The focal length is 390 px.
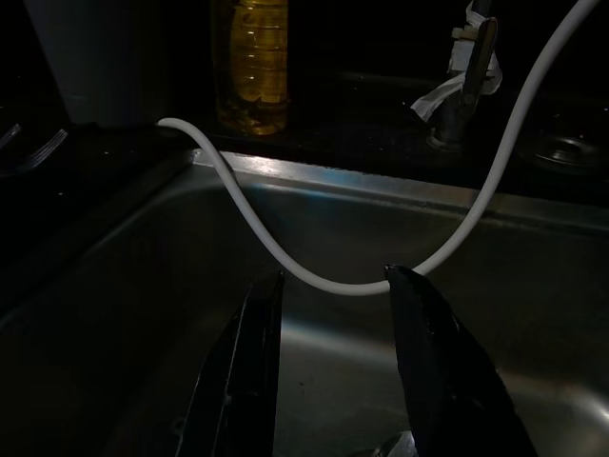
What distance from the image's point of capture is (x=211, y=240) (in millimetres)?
381

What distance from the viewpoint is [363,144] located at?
0.388 metres

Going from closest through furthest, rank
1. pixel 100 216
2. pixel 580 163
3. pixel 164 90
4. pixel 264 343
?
pixel 264 343, pixel 100 216, pixel 580 163, pixel 164 90

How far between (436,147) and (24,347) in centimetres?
36.6

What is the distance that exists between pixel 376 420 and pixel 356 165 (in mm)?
248

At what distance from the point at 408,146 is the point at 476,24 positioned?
0.118 m

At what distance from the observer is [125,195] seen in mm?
320

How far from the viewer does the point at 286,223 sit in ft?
1.251

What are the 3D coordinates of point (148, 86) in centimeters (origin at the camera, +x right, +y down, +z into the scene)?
(-15.7, -13.2, 37.9)

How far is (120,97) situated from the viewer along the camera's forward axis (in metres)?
0.366

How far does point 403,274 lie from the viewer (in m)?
0.099

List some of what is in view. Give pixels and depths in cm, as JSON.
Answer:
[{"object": "sagging white hose", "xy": [314, 280], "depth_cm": 36.1}]

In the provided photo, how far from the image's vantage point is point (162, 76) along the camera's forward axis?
388 mm

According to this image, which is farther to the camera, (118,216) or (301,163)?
(301,163)

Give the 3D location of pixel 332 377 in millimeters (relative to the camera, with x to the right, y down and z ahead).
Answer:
(28, 166, 396)

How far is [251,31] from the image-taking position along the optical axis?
1.205ft

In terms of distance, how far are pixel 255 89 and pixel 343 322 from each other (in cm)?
26.2
